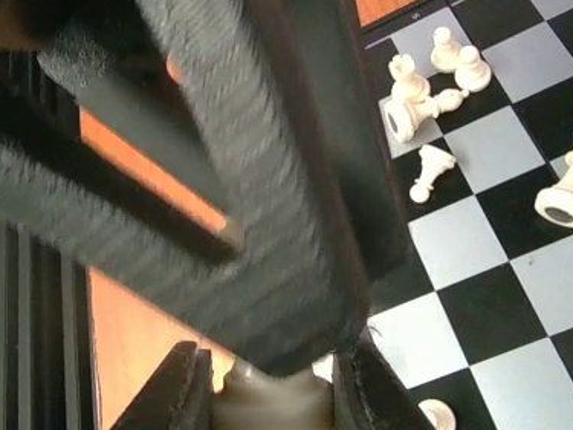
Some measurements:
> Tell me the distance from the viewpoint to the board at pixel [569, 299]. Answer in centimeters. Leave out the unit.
23.4
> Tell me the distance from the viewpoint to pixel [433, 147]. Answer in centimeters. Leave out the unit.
25.7
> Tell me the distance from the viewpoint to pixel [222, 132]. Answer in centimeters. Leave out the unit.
6.0
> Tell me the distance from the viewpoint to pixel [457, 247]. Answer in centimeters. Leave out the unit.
25.5
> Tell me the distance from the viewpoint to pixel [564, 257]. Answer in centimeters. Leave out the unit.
23.9
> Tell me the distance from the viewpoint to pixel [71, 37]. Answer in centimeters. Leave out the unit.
11.2
